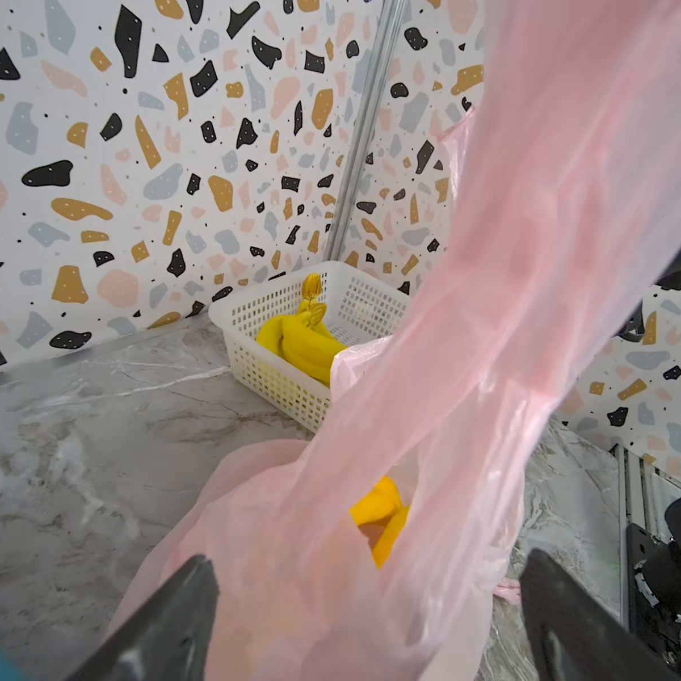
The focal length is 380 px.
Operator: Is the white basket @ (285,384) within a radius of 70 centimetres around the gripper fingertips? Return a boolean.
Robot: true
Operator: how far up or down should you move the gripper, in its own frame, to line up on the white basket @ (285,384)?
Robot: down 16.2 centimetres
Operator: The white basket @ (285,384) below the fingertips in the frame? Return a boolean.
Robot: false
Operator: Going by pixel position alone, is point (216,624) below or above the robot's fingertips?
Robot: below
